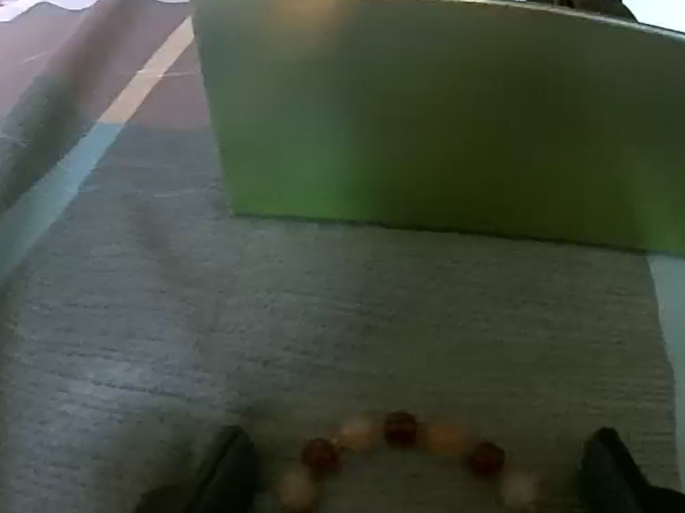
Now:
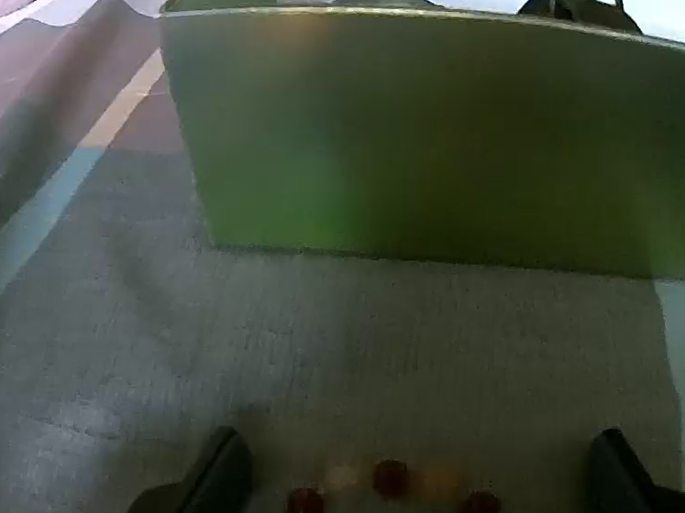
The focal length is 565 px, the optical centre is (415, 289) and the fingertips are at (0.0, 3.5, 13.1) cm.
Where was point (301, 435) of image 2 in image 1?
[315, 392]
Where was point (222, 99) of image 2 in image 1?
[247, 74]
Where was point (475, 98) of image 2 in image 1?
[483, 76]
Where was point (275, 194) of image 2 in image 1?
[294, 165]
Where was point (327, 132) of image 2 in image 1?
[345, 109]
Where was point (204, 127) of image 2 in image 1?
[229, 101]
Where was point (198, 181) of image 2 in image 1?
[221, 152]
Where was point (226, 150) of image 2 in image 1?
[249, 124]
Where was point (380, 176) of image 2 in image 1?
[392, 152]
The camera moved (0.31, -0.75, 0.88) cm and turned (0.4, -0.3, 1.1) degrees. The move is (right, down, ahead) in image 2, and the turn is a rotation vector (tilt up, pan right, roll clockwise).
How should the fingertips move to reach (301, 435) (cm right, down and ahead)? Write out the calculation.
In image 1: (315, 392)
Lens distortion: too large to triangulate
Depth by eye ~ 11.9 cm
Right of the camera ~ -2.5 cm
Down from the camera ~ 3.2 cm
From the fingertips = (right, down, depth) - fingertips = (-2.5, 3.2, 11.9) - (0.0, 3.5, 13.1) = (-2.5, -0.3, -1.2) cm
Would closing now pinch that exact spot? maybe
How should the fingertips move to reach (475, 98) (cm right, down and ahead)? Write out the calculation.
In image 1: (483, 76)
Lens distortion: too large to triangulate
Depth by eye ~ 11.2 cm
Right of the camera ~ 1.2 cm
Down from the camera ~ -4.0 cm
From the fingertips = (right, down, depth) - fingertips = (1.2, -4.0, 11.2) - (0.0, 3.5, 13.1) = (1.2, -7.5, -1.9) cm
Would closing now pinch that exact spot? no
